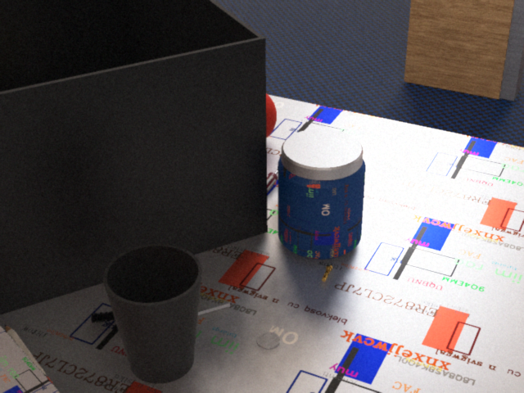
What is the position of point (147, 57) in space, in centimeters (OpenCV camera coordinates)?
(-14.9, -18.2, 110.4)

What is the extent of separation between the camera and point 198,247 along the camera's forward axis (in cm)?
86.6

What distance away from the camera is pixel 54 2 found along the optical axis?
3.542 ft

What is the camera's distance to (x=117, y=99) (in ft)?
2.428

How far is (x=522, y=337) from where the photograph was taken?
0.758 m

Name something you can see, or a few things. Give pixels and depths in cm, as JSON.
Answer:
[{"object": "jar", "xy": [321, 193], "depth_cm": 80.8}]

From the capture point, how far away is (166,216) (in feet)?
2.715

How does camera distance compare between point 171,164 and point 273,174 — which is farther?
point 273,174

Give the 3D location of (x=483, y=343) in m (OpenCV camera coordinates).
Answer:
(0.197, 0.131, 0.753)

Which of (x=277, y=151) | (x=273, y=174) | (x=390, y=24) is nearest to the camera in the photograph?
(x=273, y=174)

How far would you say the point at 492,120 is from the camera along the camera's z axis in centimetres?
275.8

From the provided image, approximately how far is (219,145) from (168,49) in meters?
0.254

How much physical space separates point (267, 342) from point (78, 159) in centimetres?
23.5

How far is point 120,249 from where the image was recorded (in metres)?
0.821

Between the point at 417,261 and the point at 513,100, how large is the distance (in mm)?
2165

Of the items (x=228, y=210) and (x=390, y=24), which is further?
(x=390, y=24)

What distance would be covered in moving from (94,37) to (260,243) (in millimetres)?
422

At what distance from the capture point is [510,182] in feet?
3.207
